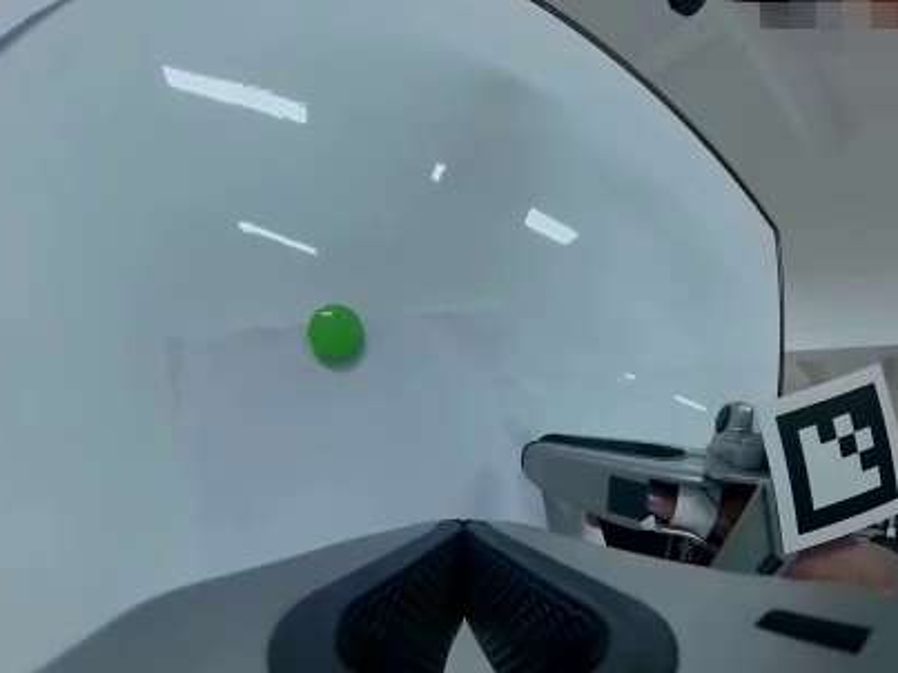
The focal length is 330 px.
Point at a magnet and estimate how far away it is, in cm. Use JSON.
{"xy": [335, 335], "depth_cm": 17.6}
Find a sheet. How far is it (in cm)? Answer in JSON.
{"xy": [388, 428], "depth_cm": 19.1}
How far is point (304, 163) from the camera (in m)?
0.18
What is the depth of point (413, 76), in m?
0.21
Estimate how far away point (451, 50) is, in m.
0.23
